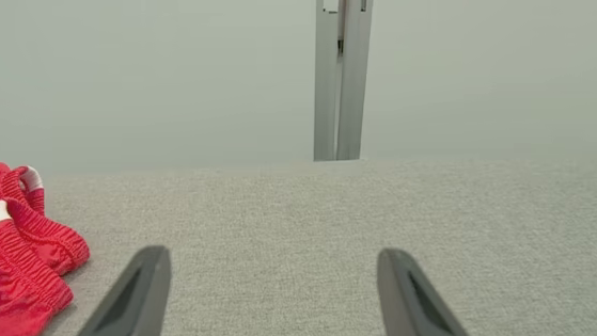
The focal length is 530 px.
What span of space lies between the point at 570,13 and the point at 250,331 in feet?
2.496

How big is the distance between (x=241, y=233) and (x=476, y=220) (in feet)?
0.577

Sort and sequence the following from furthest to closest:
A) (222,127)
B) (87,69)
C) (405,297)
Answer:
(222,127), (87,69), (405,297)

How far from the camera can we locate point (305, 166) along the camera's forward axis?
0.519 m

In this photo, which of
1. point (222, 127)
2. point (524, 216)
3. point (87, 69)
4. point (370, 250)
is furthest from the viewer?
point (222, 127)

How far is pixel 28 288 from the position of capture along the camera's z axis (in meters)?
0.278

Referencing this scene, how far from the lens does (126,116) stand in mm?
793

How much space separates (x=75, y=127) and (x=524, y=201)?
2.096 feet

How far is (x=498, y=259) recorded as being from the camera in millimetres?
349

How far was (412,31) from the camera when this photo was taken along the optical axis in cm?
80.6

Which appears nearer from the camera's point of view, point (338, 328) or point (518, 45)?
point (338, 328)

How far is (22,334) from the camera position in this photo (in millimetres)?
260

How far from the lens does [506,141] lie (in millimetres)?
898

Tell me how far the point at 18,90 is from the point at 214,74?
289mm

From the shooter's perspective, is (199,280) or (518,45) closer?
(199,280)

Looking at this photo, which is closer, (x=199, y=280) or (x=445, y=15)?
(x=199, y=280)

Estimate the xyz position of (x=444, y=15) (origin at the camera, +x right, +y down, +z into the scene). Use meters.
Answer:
(0.209, -0.218, 0.804)

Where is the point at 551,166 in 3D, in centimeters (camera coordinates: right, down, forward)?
(23.7, 0.0, 51.2)

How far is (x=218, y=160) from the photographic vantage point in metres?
0.838

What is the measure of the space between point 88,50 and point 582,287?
0.682 m

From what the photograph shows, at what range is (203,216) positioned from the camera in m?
0.405

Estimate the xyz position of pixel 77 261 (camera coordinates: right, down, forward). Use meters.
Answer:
(-0.146, 0.061, 0.329)

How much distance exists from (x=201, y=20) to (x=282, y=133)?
0.679ft
